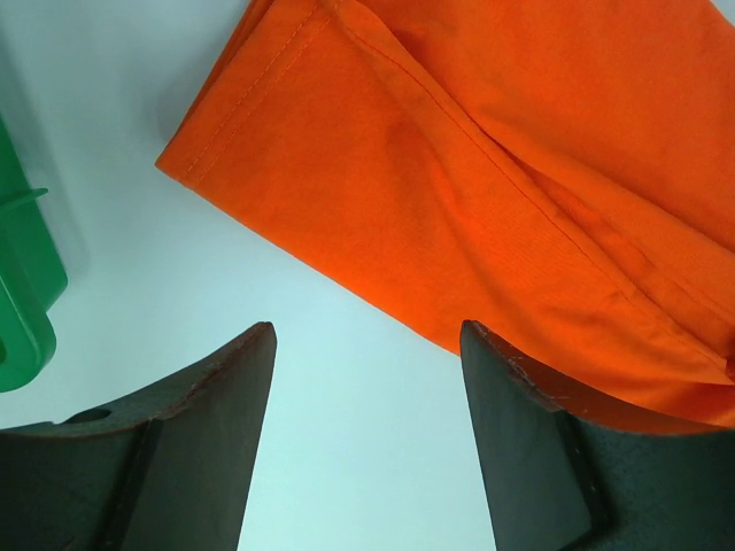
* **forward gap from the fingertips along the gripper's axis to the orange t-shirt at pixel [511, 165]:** 95 mm
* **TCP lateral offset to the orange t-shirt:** 72 mm right
